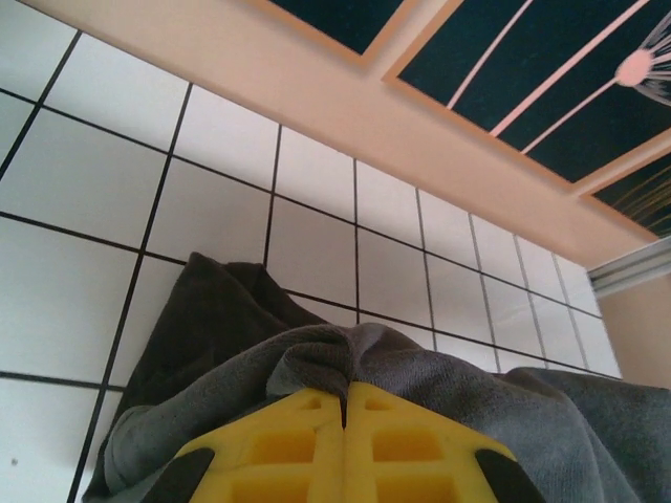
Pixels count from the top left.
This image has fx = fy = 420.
Checking: how far is pixel x=283, y=293 from my camera right now?

35.4cm

Okay, pixel x=482, y=34 versus pixel x=63, y=306: which one's closer to the camera?

pixel x=63, y=306

i need the depth for pixel x=57, y=88

33.1cm

From this vantage point, how far off is pixel x=544, y=310?

59.1cm

